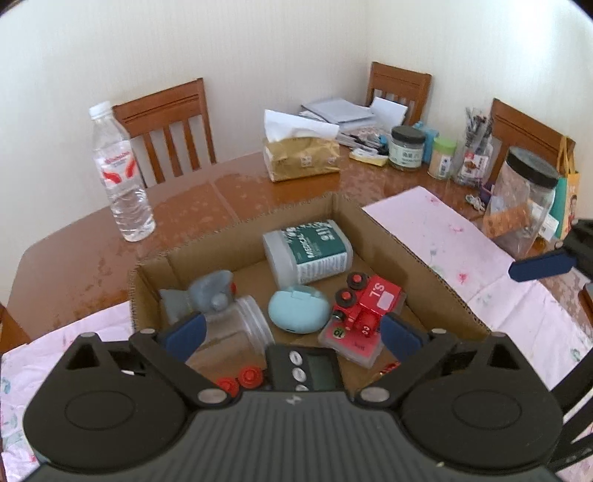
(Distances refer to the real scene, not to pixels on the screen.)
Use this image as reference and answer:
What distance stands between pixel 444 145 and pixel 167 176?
103.4cm

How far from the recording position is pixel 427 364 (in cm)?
7.2

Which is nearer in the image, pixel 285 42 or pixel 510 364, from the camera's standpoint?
pixel 510 364

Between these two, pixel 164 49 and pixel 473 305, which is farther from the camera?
pixel 164 49

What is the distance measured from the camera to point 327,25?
3.407 feet

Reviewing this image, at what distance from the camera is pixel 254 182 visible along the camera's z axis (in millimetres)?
494

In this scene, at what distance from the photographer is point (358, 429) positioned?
46mm

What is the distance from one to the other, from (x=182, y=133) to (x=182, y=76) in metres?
0.252

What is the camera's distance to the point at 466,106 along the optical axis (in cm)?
89.0

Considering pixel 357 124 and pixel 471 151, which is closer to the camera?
pixel 471 151

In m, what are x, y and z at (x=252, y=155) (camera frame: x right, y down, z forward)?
(-0.091, -0.207, 0.584)

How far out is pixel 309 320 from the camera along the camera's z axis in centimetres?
24.3

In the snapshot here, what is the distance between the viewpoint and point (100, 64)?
2.229ft

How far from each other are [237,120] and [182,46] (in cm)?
43.8

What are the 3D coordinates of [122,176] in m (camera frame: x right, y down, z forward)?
(-0.236, -0.101, 0.320)

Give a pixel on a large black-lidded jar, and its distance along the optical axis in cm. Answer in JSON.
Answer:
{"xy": [526, 208], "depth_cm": 29.4}

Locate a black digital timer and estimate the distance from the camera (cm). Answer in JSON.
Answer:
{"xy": [306, 371], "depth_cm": 19.6}

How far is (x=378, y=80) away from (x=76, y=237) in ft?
4.766

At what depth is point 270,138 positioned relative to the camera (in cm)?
46.8
